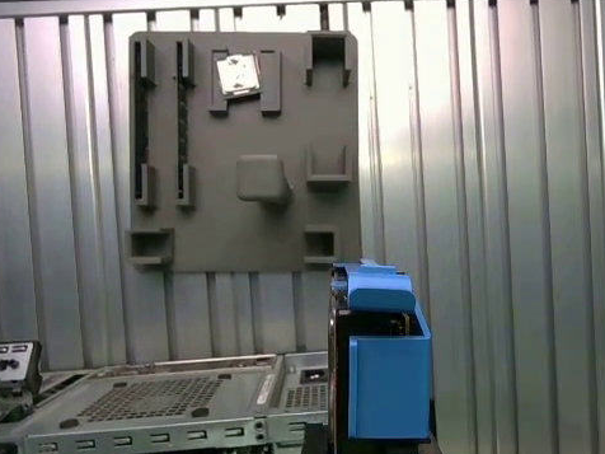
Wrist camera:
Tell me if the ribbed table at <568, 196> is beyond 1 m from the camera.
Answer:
nope
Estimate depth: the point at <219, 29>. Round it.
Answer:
around 0.48 m
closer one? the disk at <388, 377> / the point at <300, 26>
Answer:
the disk at <388, 377>
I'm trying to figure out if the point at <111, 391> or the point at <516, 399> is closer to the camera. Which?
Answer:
the point at <111, 391>
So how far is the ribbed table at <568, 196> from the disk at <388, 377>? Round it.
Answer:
around 0.42 m
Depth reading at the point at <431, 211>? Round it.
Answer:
around 0.47 m
